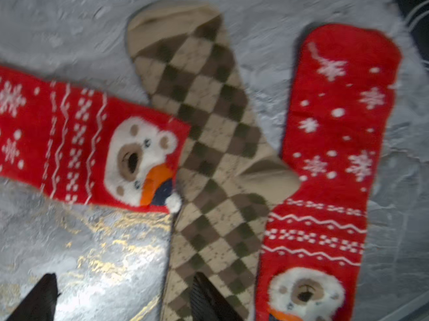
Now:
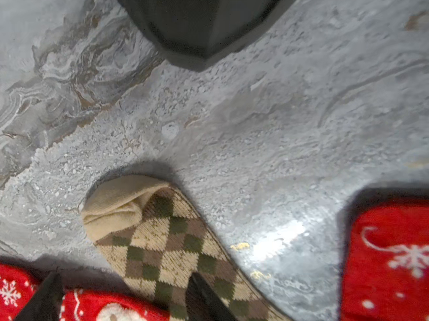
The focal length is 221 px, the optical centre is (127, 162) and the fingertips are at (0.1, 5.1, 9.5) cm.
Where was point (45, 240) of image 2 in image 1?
[48, 47]
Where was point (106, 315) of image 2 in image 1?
[127, 126]
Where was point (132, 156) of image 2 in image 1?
out of view
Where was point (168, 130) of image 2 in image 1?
out of view
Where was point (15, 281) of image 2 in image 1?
[22, 85]
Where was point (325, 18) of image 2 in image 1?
out of view
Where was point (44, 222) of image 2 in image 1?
[50, 27]
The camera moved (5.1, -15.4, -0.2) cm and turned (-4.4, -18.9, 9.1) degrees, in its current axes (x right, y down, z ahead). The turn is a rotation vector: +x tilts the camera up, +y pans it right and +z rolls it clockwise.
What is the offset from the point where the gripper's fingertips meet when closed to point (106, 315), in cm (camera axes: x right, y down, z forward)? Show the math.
Same point in image 1: (127, 126)
Lens distortion: small
Without the rotation = (127, 126) rotated by (4.4, 18.9, -9.1) degrees = (195, 100)
Parallax in y = 100 - 315 = -215 px
Pixels from centre = 100 - 162 = -62 px
Depth = (focal length · move down - pixels from centre · move ahead) / parallax = (221 · (-15.4) - (-62) · (-0.2)) / (-215) = (-3403.4 - 12.4) / (-215) = -3415.8 / (-215) = 15.9 cm
Right of the camera ≈ -1.5 cm
Down from the camera ≈ 10.3 cm
Offset = (right, down, depth) - fingertips = (-1.5, 10.3, 15.9) - (0.1, 5.1, 9.5) = (-1.6, 5.2, 6.4) cm
Between the fingers? no
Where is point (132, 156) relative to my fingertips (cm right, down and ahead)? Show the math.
Same point in image 1: out of view, so can't triangulate
Depth by eye ≈ 15.2 cm
Right of the camera = (x - centre x) · depth / focal length = (132 - 127) · 15.2 / 221 = 0.3 cm
Down from the camera = (y - centre y) · depth / focal length = (156 - 162) · 15.2 / 221 = -0.4 cm
Offset = (right, down, depth) - fingertips = (0.3, -0.4, 15.2) - (0.1, 5.1, 9.5) = (0.2, -5.5, 5.7) cm
Between the fingers? no
